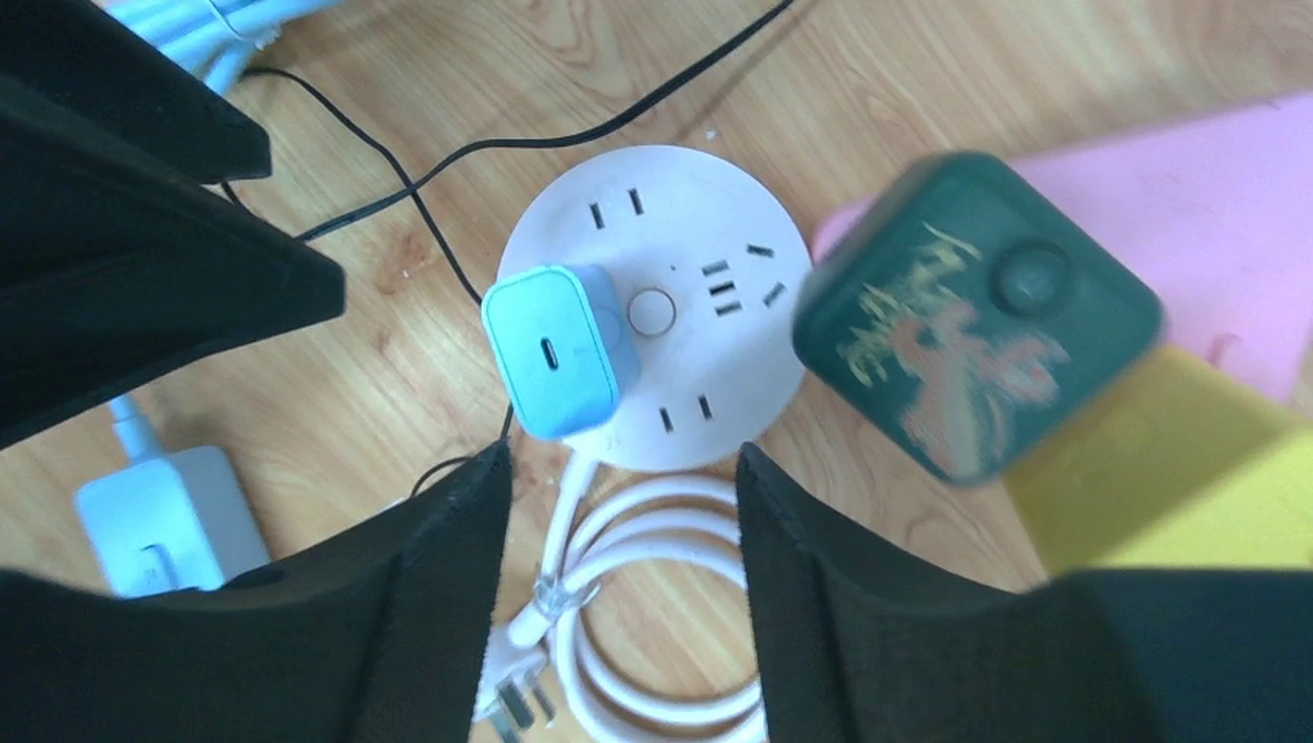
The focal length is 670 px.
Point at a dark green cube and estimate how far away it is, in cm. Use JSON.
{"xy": [977, 318], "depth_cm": 13.4}
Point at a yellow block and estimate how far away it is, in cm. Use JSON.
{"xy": [1152, 466], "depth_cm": 14.9}
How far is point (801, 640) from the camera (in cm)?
8.4
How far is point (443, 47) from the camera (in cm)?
23.0
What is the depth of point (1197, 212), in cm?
17.0
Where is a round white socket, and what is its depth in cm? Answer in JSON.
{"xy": [683, 249], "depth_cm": 20.1}
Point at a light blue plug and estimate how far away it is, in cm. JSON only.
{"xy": [559, 349], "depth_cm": 16.6}
